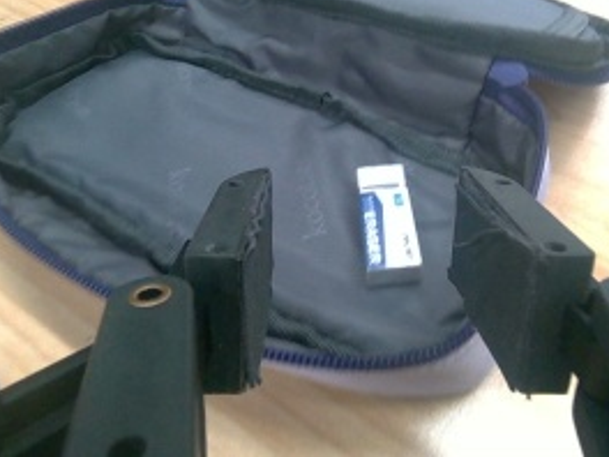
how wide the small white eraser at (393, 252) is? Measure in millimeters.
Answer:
17
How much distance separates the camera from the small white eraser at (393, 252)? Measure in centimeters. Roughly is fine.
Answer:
16
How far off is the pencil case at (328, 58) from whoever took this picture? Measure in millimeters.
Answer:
222
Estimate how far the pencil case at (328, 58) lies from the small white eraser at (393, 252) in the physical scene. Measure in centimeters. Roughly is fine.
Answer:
10
